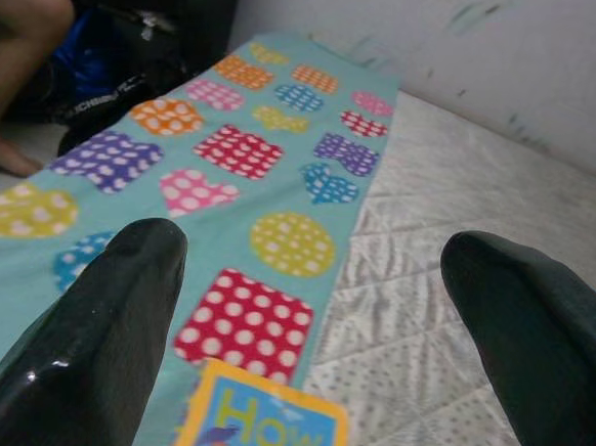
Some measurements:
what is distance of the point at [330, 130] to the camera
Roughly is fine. 0.98 meters.
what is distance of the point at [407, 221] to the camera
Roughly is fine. 0.81 meters.
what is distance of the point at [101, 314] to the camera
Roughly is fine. 0.06 meters.
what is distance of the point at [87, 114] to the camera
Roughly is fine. 1.24 meters.
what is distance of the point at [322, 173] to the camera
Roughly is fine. 0.81 meters.
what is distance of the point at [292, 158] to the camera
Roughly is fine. 0.83 meters.
